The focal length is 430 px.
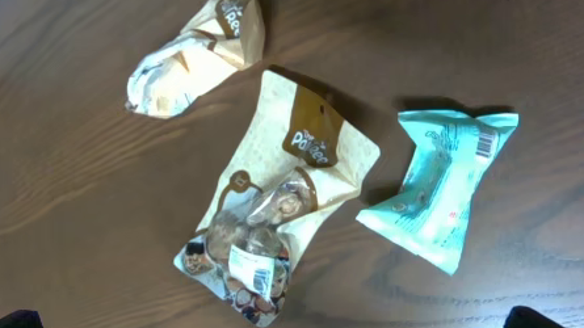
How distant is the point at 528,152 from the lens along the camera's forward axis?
345 millimetres

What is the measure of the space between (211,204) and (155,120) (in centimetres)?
12.4

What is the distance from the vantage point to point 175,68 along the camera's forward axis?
42.8 centimetres

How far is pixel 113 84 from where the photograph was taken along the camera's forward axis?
51.5 cm

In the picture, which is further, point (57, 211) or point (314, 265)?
point (57, 211)

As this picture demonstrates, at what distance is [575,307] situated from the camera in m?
0.33

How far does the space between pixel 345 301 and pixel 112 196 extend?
0.31 meters

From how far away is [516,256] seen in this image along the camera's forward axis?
1.135 feet

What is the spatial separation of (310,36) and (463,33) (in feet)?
0.43

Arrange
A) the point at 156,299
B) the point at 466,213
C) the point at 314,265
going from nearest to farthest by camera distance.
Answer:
the point at 466,213 → the point at 314,265 → the point at 156,299

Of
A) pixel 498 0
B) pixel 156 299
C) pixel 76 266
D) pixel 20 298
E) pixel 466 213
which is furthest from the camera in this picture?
pixel 20 298

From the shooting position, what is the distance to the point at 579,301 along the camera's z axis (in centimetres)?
33.0

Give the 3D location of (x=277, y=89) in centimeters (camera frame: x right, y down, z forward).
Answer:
(-1.5, -7.0, 41.3)

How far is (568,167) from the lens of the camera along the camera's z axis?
336 millimetres

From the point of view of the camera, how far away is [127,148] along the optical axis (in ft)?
1.65

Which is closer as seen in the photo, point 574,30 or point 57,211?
point 574,30

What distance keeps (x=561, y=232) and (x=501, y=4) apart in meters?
0.18

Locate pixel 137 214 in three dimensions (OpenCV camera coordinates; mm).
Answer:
(-187, 61, 496)

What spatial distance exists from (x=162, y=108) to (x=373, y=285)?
27.7cm

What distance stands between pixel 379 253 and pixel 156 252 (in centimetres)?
25.7

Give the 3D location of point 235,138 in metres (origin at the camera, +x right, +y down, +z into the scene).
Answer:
(-0.060, -0.026, 0.445)

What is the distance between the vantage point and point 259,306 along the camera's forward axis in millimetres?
375

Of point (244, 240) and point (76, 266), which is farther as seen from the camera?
point (76, 266)
